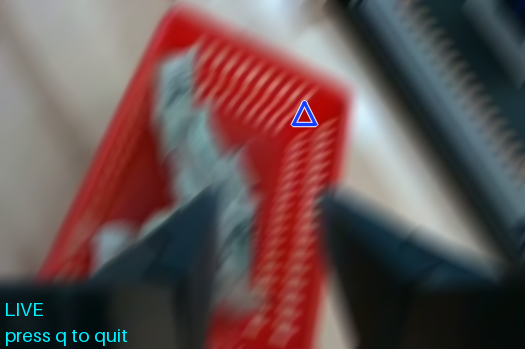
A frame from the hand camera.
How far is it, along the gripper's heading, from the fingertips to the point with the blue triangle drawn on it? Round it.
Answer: around 12 cm
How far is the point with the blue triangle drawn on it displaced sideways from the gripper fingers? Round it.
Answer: right: 3 cm
